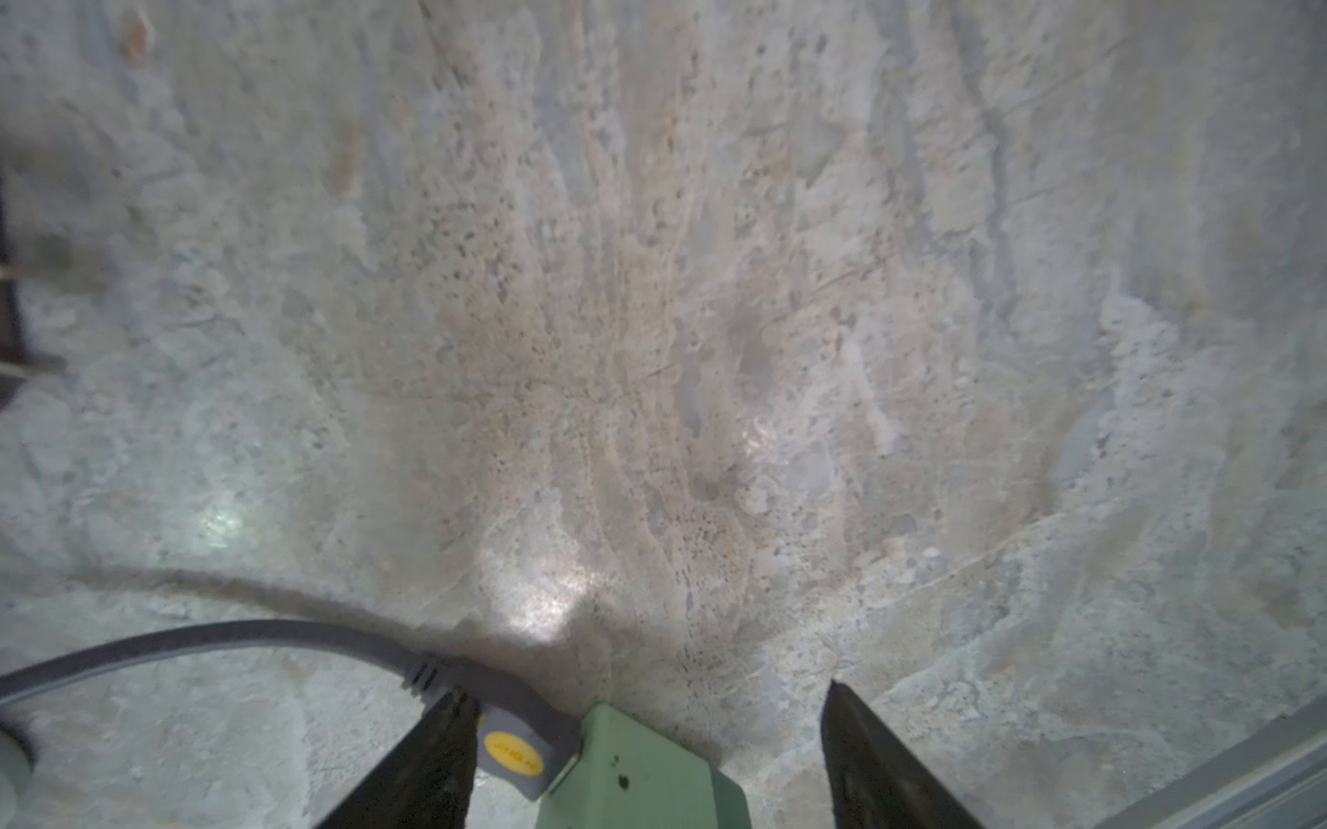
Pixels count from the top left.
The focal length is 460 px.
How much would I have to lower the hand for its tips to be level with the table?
The tips are 17 mm up.
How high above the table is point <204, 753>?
Its height is 0 mm.
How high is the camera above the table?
It's 88 mm up.
